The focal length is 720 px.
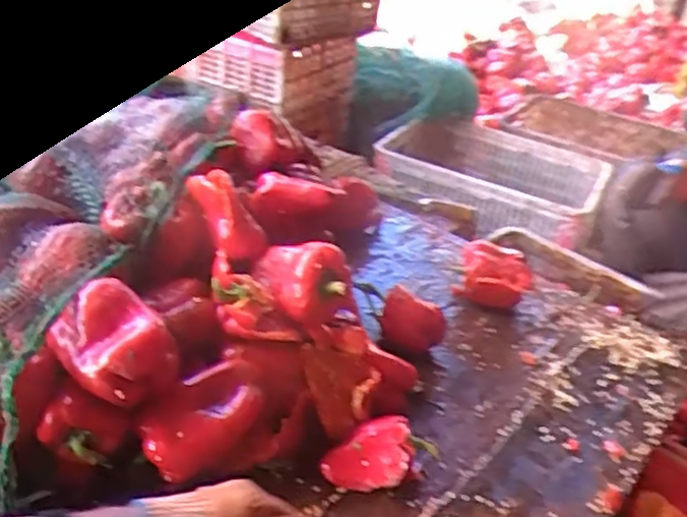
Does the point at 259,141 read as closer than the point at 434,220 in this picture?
Yes

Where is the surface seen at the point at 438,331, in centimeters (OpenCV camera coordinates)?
(12.4, 9.5, 93.3)

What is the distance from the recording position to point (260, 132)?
1002mm

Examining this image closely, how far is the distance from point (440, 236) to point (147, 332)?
2.191ft

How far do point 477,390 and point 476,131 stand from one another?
1.157 meters

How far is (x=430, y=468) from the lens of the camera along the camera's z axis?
77.5 cm

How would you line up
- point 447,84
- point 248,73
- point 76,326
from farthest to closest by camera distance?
point 447,84 → point 248,73 → point 76,326

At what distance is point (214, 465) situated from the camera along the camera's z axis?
0.679m

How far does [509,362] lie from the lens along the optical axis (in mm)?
938

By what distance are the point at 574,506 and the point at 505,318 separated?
325 mm

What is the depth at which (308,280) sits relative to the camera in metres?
0.771

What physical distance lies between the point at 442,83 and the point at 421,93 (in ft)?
0.231

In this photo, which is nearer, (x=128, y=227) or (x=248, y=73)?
(x=128, y=227)

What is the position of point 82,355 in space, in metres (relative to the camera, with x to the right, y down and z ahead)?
(-0.237, 0.088, 0.650)

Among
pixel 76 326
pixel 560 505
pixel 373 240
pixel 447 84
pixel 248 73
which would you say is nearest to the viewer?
pixel 76 326

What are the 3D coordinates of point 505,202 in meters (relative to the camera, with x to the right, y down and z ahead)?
(0.362, -0.126, 1.601)

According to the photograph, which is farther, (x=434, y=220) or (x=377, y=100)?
(x=377, y=100)

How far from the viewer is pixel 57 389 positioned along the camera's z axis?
2.145 feet

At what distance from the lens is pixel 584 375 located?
940mm

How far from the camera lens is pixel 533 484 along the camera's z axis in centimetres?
77.0

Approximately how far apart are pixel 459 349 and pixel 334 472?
0.292 m

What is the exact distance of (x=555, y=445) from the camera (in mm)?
828

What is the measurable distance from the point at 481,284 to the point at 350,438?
36.2 cm
